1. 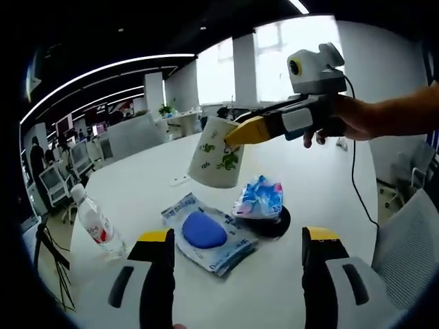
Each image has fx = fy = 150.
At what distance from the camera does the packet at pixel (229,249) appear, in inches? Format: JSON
{"result_in": 9.2}
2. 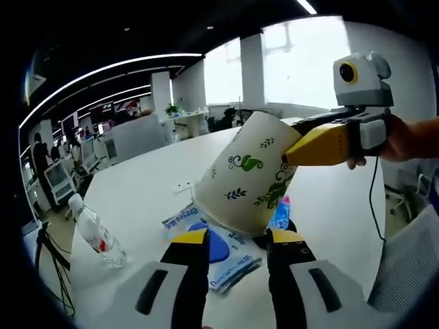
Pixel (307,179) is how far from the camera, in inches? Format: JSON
{"result_in": 18.1}
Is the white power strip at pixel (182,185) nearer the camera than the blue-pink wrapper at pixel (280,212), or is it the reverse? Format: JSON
{"result": "blue-pink wrapper"}
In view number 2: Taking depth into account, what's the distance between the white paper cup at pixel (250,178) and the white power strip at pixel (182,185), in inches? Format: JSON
{"result_in": 16.8}
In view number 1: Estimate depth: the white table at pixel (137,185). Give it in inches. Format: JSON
{"result_in": 18.2}
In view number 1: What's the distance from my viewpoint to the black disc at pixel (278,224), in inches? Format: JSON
{"result_in": 11.1}
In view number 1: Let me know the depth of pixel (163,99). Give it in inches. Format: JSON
{"result_in": 185.4}
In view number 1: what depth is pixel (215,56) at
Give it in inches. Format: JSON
{"result_in": 117.8}
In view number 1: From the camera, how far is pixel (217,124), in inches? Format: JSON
{"result_in": 6.5}
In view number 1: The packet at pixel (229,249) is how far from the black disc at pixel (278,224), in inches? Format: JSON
{"result_in": 4.5}
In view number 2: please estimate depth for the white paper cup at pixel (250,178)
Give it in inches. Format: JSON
{"result_in": 3.7}
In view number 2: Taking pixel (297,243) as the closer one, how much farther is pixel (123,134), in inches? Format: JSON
{"result_in": 31.8}
